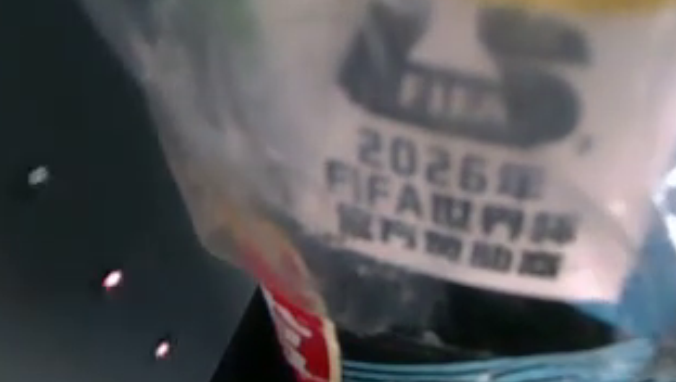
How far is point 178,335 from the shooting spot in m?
0.14

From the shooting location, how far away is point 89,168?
102 millimetres

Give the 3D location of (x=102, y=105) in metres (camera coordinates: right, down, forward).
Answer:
(-0.032, -0.012, 0.100)

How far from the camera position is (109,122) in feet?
0.34

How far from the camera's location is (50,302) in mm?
104

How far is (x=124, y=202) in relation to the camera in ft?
0.36

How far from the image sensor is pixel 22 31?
0.281 ft

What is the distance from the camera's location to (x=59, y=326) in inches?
4.24

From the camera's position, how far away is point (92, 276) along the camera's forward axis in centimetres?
11.0

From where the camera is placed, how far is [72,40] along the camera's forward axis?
9.2 centimetres

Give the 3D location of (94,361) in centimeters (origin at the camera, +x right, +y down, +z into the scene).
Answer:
(-3.9, 2.8, 11.7)

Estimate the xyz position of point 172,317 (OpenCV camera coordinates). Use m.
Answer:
(-0.030, 0.023, 0.132)
